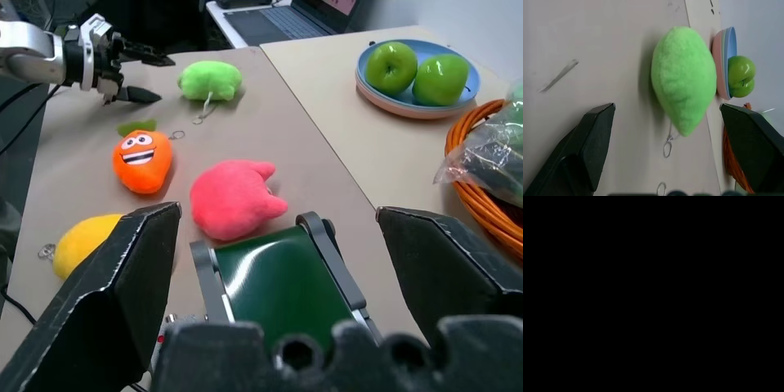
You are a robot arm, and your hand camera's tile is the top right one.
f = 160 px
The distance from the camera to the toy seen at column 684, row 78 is 0.121 m.
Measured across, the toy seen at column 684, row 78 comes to 0.057 m.
